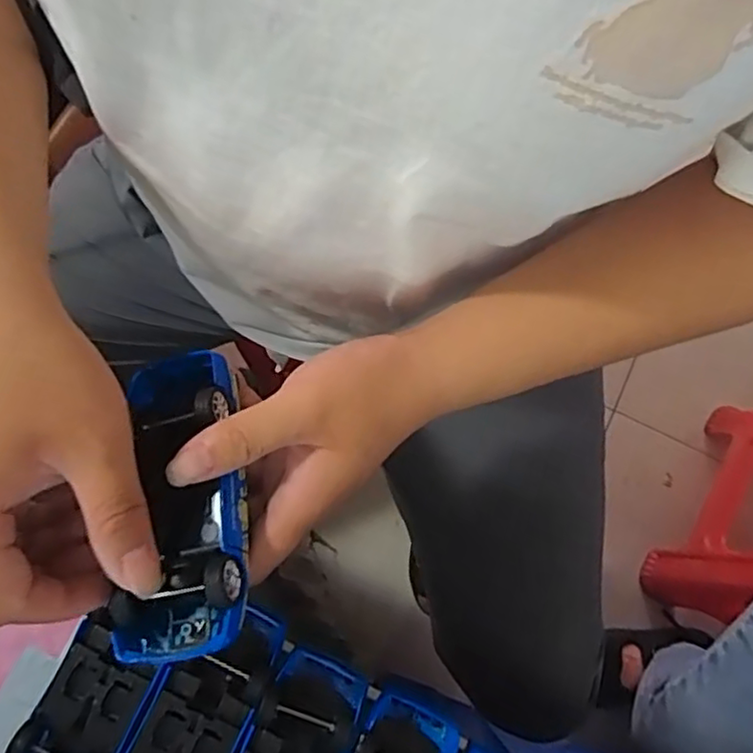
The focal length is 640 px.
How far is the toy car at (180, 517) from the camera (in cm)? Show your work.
Edge pixels: (178, 356), (178, 662)
Physical span ≈ 13.5 cm
Span in the image = 662 - 356 = 306 px
Distance from the camera = focal length * physical span / span in the image = 640 * 13.5 / 306 = 28.2 cm
